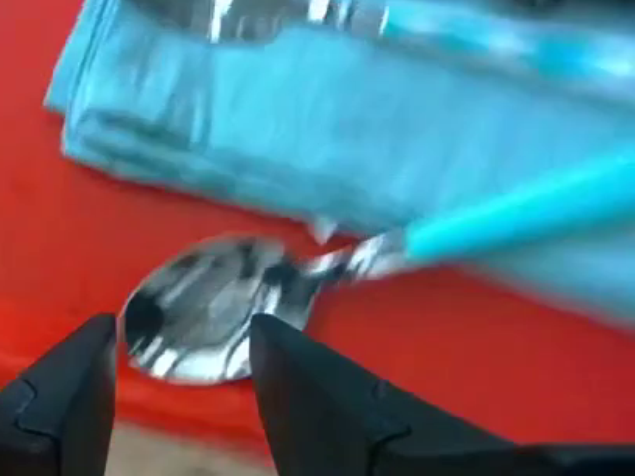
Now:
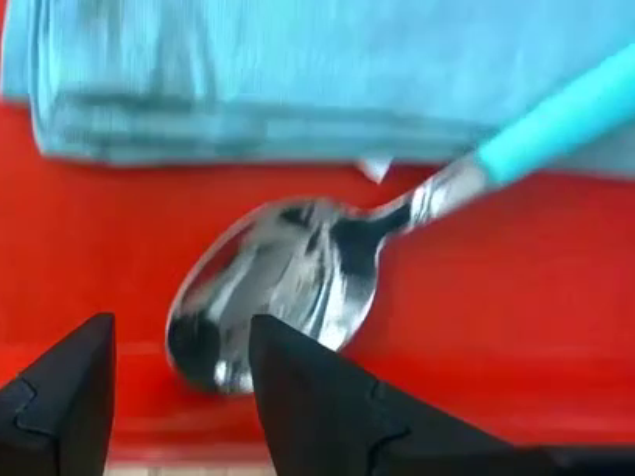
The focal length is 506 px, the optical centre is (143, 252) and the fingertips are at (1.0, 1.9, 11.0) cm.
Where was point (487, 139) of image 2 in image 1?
[417, 224]
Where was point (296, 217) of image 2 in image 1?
[247, 248]
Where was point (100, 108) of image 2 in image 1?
[118, 129]
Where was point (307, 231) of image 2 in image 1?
[253, 261]
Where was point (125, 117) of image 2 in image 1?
[134, 141]
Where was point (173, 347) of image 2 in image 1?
[127, 326]
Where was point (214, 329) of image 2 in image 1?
[161, 313]
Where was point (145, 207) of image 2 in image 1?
[132, 214]
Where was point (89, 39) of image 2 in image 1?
[121, 78]
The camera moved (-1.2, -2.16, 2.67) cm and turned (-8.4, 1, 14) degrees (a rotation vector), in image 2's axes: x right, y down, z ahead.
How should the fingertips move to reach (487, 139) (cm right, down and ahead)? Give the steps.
Same point in image 1: (417, 224)
Lens distortion: small
Corrected for the turn = (417, 224) rotated by (8.4, -1, -14) degrees = (389, 83)
Parallax in x = 389 - 487 = -98 px
Pixels from centre = 389 - 143 = 246 px
Depth = (focal length · move right - pixels from centre · move ahead) / parallax = (506 · (-1.2) - 246 · 2.67) / (-98) = (-607.2 - 656.82) / (-98) = -1264.02 / (-98) = 12.9 cm
Right of the camera = (x - centre x) · depth / focal length = (487 - 143) · 12.9 / 506 = 8.8 cm
Down from the camera = (y - centre y) · depth / focal length = (139 - 252) · 12.9 / 506 = -2.9 cm
Offset = (right, down, depth) - fingertips = (8.8, -2.9, 12.9) - (1.0, 1.9, 11.0) = (7.8, -4.8, 1.9) cm
Between the fingers? no
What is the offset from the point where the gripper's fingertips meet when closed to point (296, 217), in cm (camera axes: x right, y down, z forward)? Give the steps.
Same point in image 1: (247, 248)
Lens distortion: small
Corrected for the turn = (247, 248) rotated by (8.4, -1, -14) degrees = (226, 150)
Parallax in x = 226 - 296 = -70 px
Pixels from centre = 226 - 143 = 83 px
Depth = (focal length · move right - pixels from centre · move ahead) / parallax = (506 · (-1.2) - 83 · 2.67) / (-70) = (-607.2 - 221.61) / (-70) = -828.81 / (-70) = 11.8 cm
Right of the camera = (x - centre x) · depth / focal length = (296 - 143) · 11.8 / 506 = 3.6 cm
Down from the camera = (y - centre y) · depth / focal length = (217 - 252) · 11.8 / 506 = -0.8 cm
Offset = (right, down, depth) - fingertips = (3.6, -0.8, 11.8) - (1.0, 1.9, 11.0) = (2.6, -2.7, 0.8) cm
Between the fingers? no
